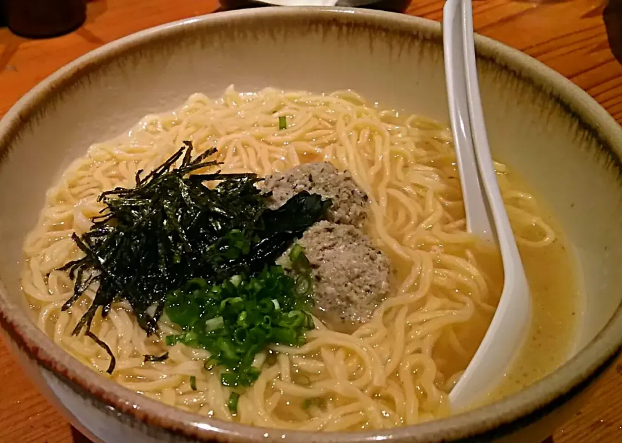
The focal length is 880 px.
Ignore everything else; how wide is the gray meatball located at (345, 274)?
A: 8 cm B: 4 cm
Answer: B
